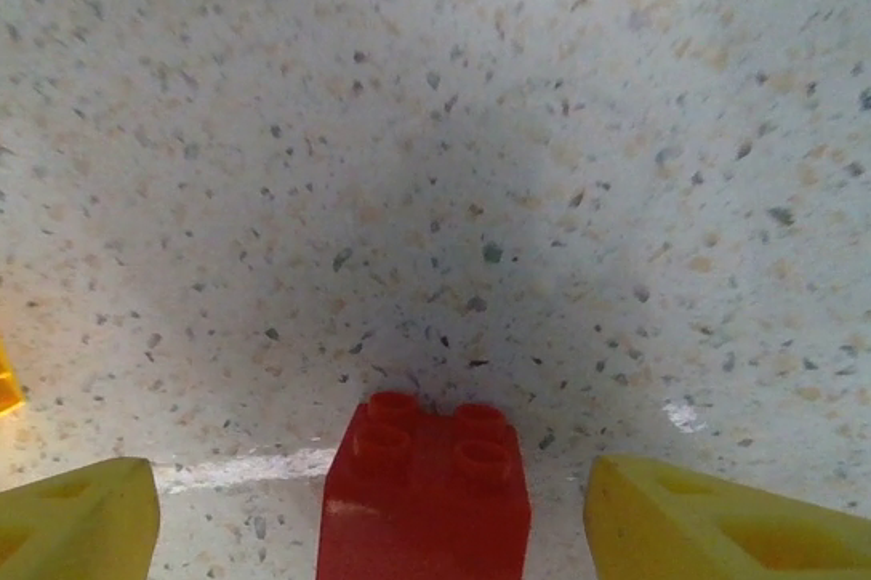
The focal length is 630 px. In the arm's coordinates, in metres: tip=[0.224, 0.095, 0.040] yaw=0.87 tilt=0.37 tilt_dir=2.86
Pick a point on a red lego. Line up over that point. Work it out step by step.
Red lego: pixel (425, 529)
Where the gripper would land: (379, 462)
Offset right in the picture ≈ 0.008 m
Offset up in the picture ≈ -0.008 m
Picture right, in the arm's axes = (cos(yaw), sin(yaw)) = (cos(0.87), sin(0.87)) = (0.645, 0.764)
Picture up, in the arm's axes = (-sin(yaw), cos(yaw)) = (-0.764, 0.645)
Move = offset right × picture right + offset up × picture up = 0.008 × (0.645, 0.764) + (-0.008) × (-0.764, 0.645) = (0.011, 0.001) m
New position = tip + move = (0.224, 0.095) + (0.011, 0.001) = (0.235, 0.096) m
Distance to move = √(0.011² + 0.001²) = 0.011 m
Lined up already (within 0.02 m)? 0.011 < 0.02, so yes
